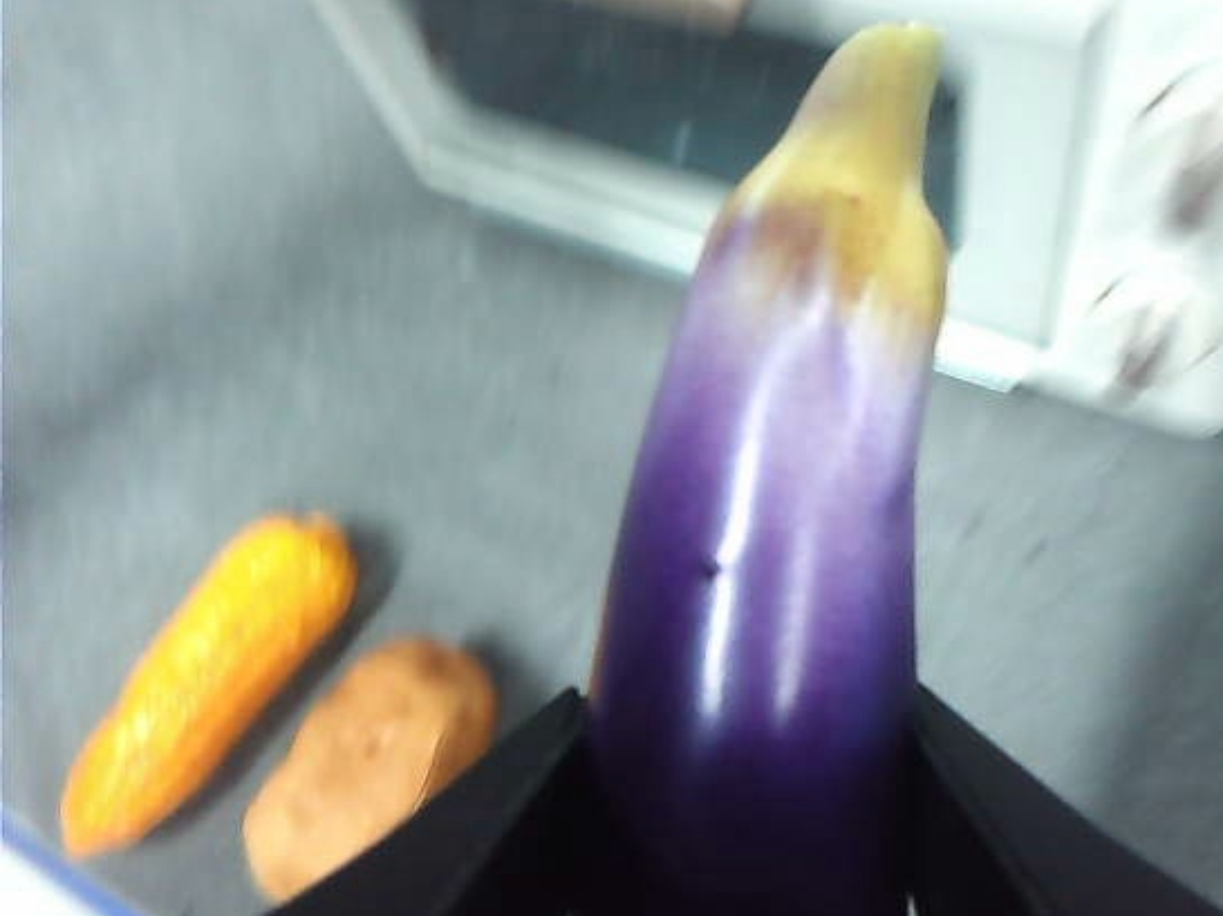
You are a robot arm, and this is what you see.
### The corn cob: how wide?
4.6 cm or so.

### Which sits further from the lens, the eggplant or the worktop?
The worktop is deeper.

### Camera distance of the corn cob?
The camera is 36.5 cm from the corn cob.

